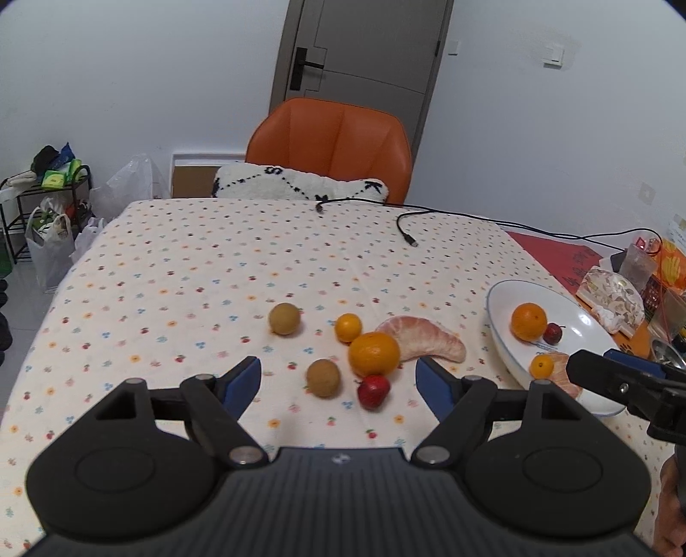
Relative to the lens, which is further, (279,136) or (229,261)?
(279,136)

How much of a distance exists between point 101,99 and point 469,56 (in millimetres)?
1898

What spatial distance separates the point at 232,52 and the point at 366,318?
1572 mm

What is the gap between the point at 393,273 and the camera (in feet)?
1.250

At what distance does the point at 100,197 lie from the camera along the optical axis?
3.819 feet

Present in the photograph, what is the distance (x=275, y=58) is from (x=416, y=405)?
1651 mm

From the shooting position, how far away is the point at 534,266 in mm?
502

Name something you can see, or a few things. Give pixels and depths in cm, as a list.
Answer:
- desk (172, 266): 31.0 cm

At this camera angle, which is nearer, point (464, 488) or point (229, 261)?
point (464, 488)

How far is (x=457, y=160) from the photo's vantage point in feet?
4.663

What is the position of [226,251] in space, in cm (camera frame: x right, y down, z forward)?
(-13.4, -4.1, 35.5)

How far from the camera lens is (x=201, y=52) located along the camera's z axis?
1.136 meters

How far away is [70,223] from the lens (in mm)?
1090

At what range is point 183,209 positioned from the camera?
1.396ft

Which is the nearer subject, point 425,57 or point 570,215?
point 570,215

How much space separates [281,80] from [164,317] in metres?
1.527

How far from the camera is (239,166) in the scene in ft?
2.658

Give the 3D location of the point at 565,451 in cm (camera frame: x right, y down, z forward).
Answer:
(5.0, 3.7, 5.1)
